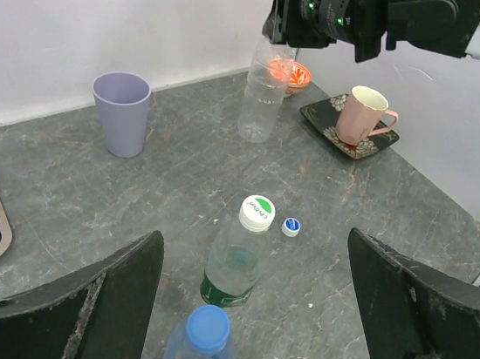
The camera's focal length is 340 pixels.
After the wrist spins the camera half a turn around its viewing axis, where would the purple cup be relative to the pink mug: right or left? Answer: right
If an opening were sized for the purple cup but the cap located at (209, 326) needed to pass through, would it be too narrow or too wide? Answer: too wide
If a grasp were aimed at the exact centre of this view, on which side of the gripper would the pink mug be, right or left? Answer: right
Which way should the purple cup slide to reach the nearer side edge of the photo, right or left? Answer: left
Which would hide a smaller part of the camera image when carried close to the lens, the cap located at (209, 326) or the purple cup? Answer: the cap
